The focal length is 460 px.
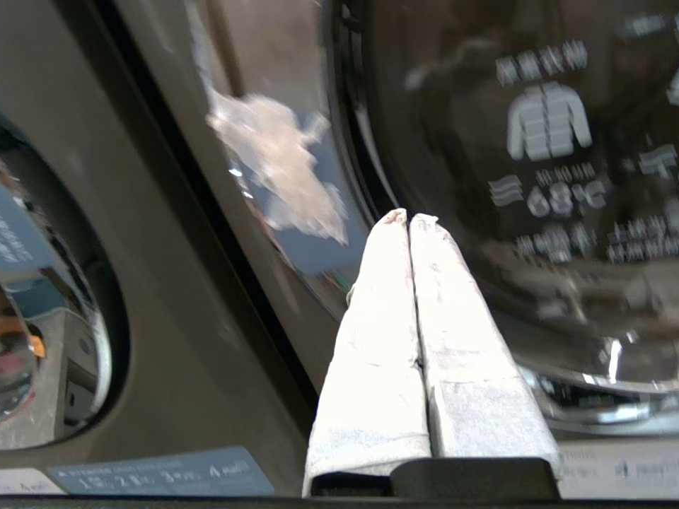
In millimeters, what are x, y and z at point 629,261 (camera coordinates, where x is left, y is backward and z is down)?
(-173, -261, 4)

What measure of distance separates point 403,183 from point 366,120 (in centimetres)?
4.3

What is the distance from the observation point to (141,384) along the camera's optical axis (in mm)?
493

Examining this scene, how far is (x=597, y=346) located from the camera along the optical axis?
295 millimetres

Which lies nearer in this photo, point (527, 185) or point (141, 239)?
point (527, 185)

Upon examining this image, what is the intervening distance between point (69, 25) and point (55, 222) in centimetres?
15.5

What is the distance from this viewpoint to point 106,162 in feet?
1.222

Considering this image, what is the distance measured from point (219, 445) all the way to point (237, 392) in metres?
0.079

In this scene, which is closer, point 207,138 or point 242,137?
point 242,137

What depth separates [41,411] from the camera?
54.5 cm

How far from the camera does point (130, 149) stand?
0.367 meters

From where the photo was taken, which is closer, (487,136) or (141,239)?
(487,136)

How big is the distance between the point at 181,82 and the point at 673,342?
0.388 m

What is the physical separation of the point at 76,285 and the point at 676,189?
1.507 ft

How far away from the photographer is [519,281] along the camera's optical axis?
0.285 metres

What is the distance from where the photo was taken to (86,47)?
13.11 inches

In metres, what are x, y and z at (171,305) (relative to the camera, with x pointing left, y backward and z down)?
(0.162, -0.444, 0.049)

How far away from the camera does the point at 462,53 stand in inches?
8.46

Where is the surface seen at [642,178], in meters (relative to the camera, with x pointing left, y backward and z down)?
(-0.161, -0.232, -0.041)

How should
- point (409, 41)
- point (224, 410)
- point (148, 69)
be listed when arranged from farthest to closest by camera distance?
point (224, 410) > point (148, 69) > point (409, 41)

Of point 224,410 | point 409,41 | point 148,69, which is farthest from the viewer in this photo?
point 224,410

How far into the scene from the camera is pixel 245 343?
468 mm
